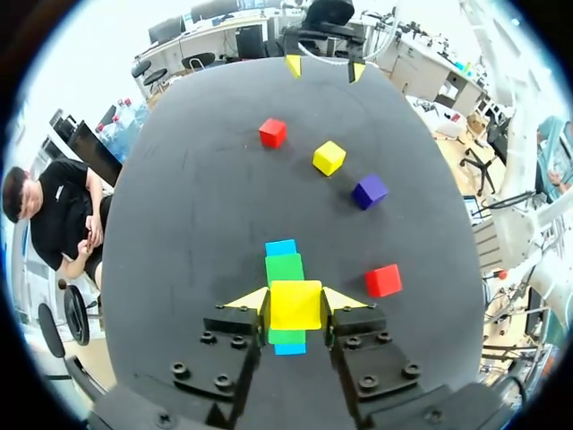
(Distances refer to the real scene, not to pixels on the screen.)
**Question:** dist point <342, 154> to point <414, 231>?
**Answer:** 6.0 inches.

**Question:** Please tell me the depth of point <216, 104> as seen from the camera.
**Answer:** 12.9 inches.

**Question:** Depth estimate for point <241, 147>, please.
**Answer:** 11.0 inches.

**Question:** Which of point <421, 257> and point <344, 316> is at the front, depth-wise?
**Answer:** Point <344, 316>.

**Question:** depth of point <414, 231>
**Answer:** 9.1 inches.

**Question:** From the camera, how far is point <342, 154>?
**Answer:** 9.3 inches.

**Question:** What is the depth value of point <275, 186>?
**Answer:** 9.9 inches.

